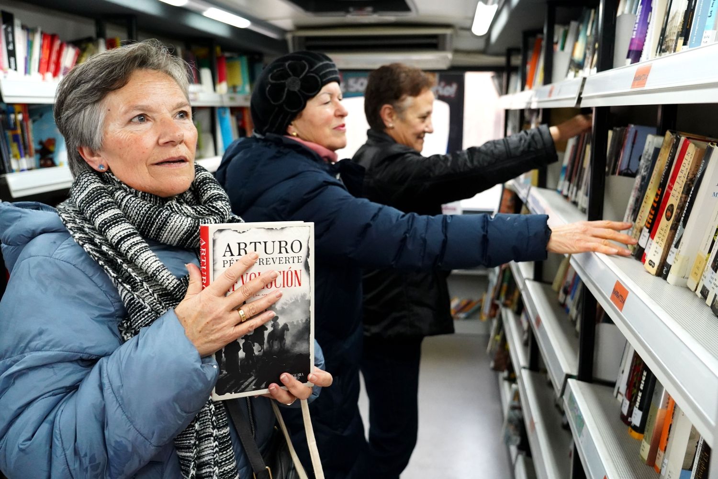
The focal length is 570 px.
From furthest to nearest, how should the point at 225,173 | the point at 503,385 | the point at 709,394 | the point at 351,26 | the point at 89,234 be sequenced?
the point at 351,26 > the point at 503,385 > the point at 225,173 > the point at 89,234 > the point at 709,394

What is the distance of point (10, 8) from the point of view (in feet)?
9.37

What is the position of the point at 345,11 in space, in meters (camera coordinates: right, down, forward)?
(-0.09, -1.50, 3.74)

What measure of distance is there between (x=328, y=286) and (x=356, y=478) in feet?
2.10

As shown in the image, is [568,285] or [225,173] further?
[568,285]

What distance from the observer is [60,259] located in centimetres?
102

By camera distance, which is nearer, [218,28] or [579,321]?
[579,321]

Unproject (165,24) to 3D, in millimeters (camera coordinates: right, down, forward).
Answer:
(-1226, -1366, 3625)

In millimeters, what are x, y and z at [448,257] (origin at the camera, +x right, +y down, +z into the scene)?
(244, 50, 1554)

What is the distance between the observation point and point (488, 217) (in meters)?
1.52

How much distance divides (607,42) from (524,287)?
4.44 ft

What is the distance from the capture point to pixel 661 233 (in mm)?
1239

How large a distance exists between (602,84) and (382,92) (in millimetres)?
1239

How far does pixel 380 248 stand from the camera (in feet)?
5.19

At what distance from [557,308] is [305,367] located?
147 cm

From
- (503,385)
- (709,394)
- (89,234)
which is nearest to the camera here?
(709,394)

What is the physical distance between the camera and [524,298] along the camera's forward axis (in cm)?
267

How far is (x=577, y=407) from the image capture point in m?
1.52

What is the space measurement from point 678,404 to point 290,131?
55.4 inches

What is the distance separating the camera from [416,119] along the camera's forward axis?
2.51 metres

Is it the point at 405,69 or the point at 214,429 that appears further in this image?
the point at 405,69

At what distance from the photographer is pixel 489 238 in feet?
4.96

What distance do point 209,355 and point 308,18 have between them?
3622mm
